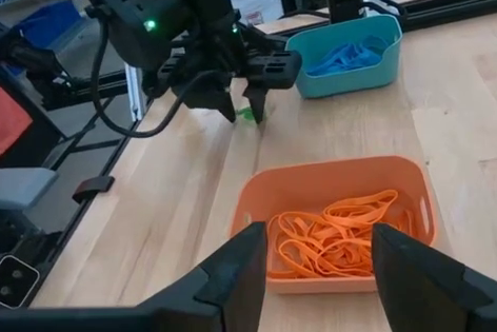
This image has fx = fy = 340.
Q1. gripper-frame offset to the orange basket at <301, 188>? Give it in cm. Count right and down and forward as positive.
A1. [-0.1, 6.4, 19.8]

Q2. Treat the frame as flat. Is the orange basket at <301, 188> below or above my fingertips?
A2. above

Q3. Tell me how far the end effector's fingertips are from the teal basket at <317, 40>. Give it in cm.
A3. 44.8

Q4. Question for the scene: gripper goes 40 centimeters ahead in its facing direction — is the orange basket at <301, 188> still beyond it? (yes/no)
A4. no

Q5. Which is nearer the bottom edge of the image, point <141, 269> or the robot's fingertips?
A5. point <141, 269>

